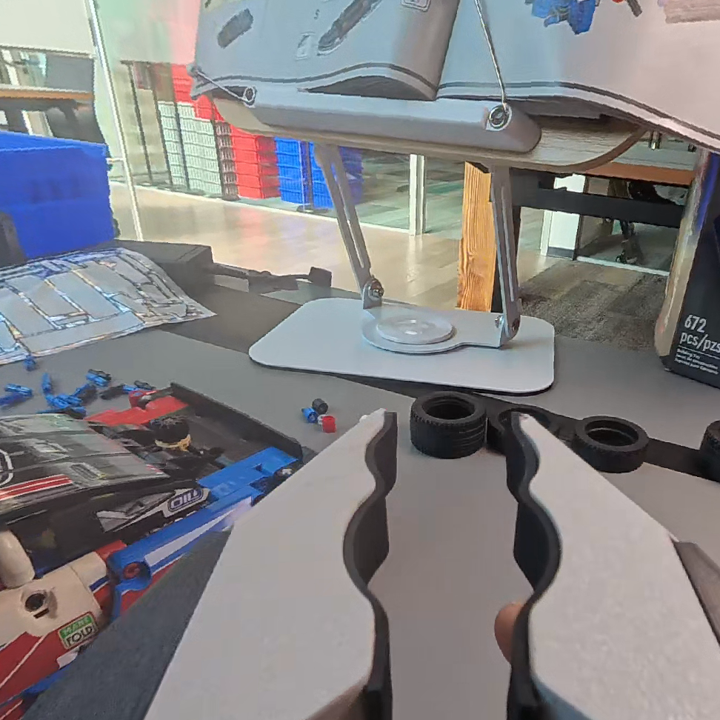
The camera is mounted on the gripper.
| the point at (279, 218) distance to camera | 4.90 metres |
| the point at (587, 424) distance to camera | 0.33 metres |
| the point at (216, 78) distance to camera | 0.49 metres |
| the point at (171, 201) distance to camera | 5.46 metres |
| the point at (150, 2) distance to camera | 5.27 metres |
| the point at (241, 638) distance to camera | 0.07 metres |
